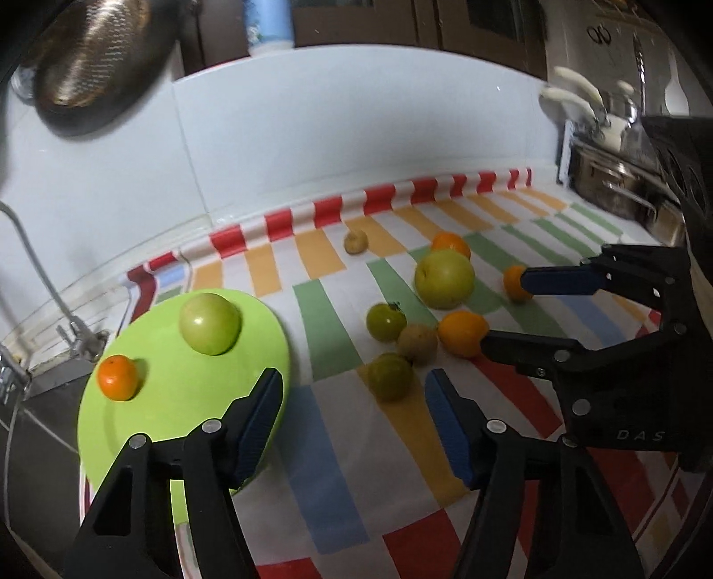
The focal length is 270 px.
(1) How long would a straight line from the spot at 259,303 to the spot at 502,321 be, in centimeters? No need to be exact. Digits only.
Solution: 20
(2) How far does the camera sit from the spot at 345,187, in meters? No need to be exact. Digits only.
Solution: 0.35
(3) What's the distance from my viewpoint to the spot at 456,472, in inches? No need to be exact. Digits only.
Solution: 3
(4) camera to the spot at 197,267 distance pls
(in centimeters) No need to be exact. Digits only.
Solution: 32
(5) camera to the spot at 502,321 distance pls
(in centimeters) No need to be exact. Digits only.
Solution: 20
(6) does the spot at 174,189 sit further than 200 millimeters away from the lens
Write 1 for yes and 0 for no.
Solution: 1
